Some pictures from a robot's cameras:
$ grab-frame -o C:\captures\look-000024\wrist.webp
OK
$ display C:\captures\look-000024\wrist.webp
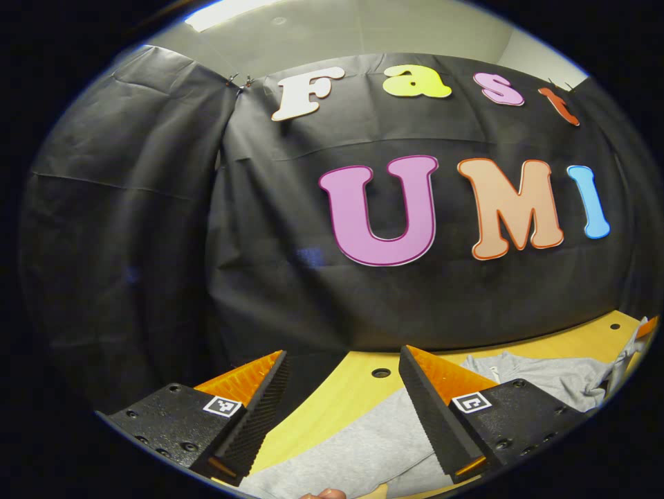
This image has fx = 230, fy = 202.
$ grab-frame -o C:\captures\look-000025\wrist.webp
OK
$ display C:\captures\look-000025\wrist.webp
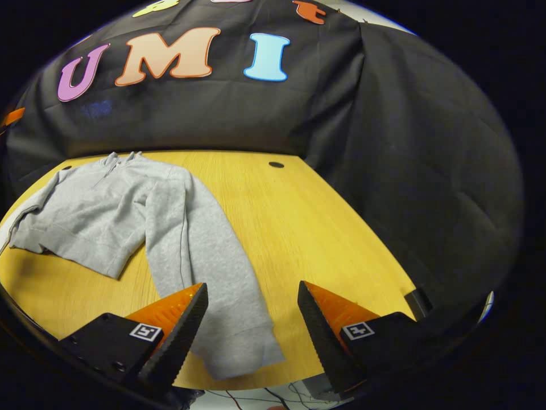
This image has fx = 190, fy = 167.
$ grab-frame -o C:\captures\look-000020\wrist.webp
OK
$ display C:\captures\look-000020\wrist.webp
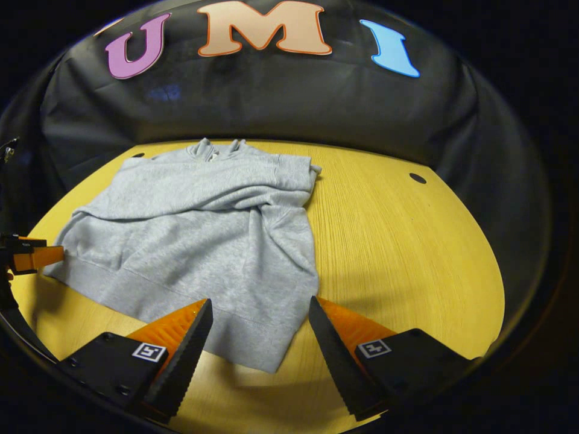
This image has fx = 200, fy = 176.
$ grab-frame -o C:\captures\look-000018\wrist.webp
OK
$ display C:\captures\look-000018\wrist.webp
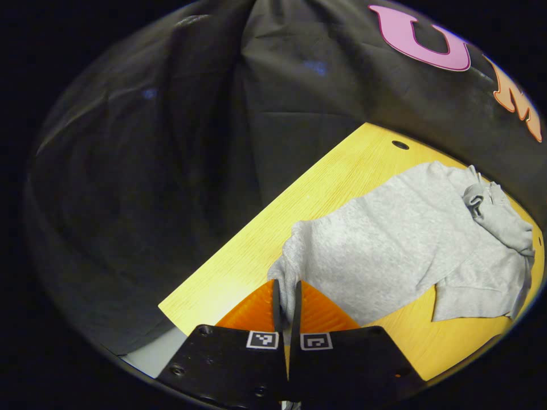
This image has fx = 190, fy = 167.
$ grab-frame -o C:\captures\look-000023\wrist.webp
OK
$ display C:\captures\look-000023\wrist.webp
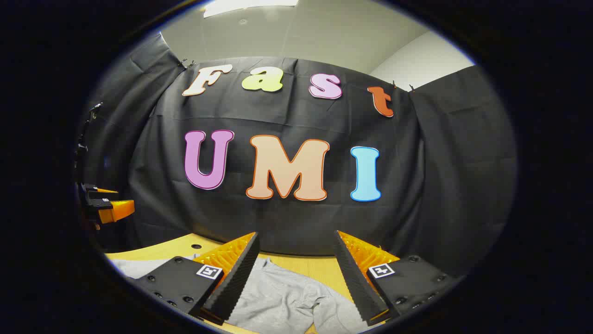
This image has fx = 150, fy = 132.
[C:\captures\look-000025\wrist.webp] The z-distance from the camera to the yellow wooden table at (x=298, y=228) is 13.5 in.
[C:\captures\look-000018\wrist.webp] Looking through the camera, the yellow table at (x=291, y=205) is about 9.5 in away.
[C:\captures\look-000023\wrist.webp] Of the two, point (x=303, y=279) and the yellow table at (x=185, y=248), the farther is the yellow table at (x=185, y=248).
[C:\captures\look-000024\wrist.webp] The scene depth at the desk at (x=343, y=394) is 16.4 in.
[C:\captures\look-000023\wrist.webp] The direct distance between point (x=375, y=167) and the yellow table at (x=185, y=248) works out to 42.9 in.
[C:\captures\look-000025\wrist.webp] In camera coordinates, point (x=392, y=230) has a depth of 24.5 in.
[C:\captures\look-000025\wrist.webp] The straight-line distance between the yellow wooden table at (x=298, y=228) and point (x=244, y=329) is 9.0 in.
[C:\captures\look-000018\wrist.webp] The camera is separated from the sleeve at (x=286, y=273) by 5.6 in.
